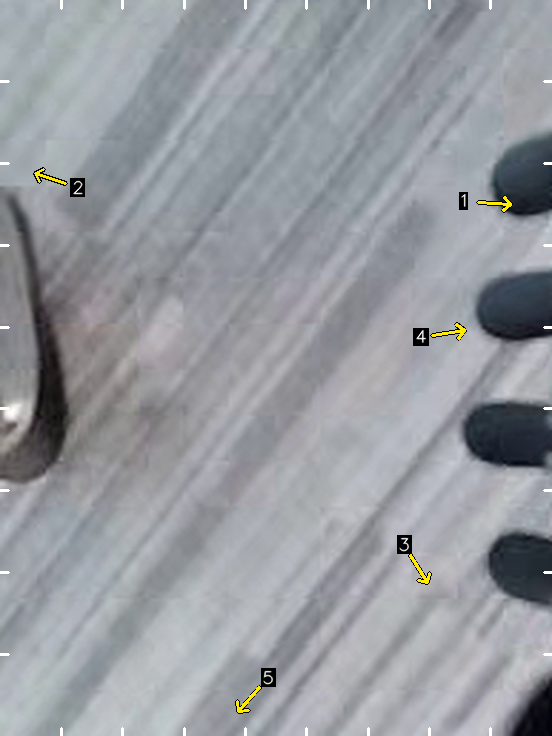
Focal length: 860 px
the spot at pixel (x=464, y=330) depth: 58.3 centimeters.
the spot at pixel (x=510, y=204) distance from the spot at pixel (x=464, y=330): 41.4 centimeters.
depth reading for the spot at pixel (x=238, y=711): 60.7 centimeters.
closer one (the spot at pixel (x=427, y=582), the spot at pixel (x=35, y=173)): The spot at pixel (x=35, y=173).
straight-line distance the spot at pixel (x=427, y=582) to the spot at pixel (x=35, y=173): 38.1 centimeters.
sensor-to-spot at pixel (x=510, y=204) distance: 17.7 centimeters.
